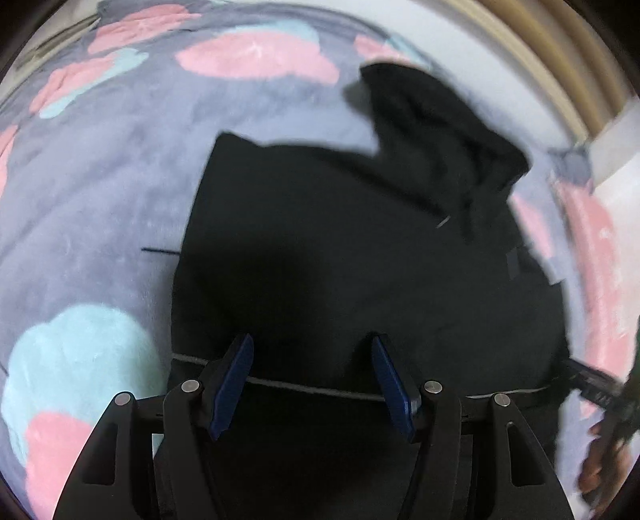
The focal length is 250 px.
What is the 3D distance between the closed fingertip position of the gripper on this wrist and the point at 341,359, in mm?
21

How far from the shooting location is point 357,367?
13.3 centimetres

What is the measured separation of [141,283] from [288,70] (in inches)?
10.95

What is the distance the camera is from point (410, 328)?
15.3 cm

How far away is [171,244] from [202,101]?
0.496 feet

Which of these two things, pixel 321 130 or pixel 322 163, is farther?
pixel 321 130

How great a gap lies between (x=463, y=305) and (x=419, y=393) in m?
0.124

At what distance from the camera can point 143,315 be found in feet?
0.374

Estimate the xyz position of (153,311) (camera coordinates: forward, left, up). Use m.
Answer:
(0.117, 0.092, -0.023)

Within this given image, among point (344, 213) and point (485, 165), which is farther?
point (485, 165)

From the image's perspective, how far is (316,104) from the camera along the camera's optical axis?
0.703 ft

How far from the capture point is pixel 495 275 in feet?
0.593

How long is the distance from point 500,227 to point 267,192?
0.759 feet

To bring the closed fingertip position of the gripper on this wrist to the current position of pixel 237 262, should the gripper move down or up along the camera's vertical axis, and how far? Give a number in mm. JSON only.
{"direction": "up", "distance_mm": 39}

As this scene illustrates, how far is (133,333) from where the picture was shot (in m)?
0.108

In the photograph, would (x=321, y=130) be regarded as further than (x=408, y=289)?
Yes

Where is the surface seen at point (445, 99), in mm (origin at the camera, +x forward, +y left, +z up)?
(205, -151, 199)

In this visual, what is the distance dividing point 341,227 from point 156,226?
12.0cm

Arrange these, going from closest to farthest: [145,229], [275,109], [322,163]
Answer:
1. [145,229]
2. [322,163]
3. [275,109]

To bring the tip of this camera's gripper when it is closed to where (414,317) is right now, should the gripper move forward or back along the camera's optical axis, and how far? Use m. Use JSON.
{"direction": "forward", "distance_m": 0.025}

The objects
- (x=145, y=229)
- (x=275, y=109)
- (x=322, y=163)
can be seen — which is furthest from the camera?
(x=275, y=109)

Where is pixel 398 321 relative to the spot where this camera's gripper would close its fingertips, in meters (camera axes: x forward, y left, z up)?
(0.021, -0.054, 0.002)

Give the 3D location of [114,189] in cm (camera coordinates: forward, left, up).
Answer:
(12.8, 14.7, 6.0)

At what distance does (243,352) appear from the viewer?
0.347 feet

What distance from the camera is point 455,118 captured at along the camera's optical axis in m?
0.209

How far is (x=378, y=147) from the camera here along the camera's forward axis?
0.214 metres

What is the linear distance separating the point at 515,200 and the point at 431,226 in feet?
0.948
